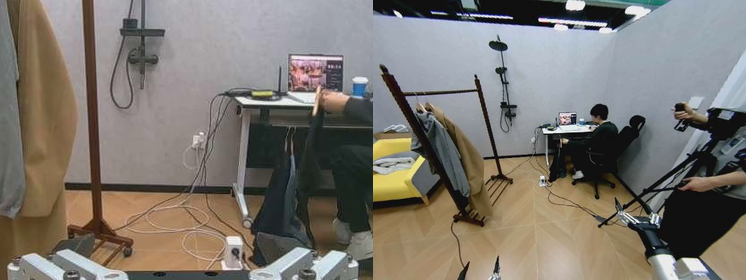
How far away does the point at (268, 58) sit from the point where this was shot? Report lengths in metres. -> Roughly 2.38 m from the viewpoint.
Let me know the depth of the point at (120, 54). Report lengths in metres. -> 2.31 m.
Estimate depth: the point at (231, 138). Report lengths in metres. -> I'd estimate 2.49 m.
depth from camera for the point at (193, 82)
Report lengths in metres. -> Close to 2.39 m.
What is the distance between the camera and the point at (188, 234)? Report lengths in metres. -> Roughly 2.01 m.
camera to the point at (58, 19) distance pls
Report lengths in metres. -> The depth is 2.25 m.
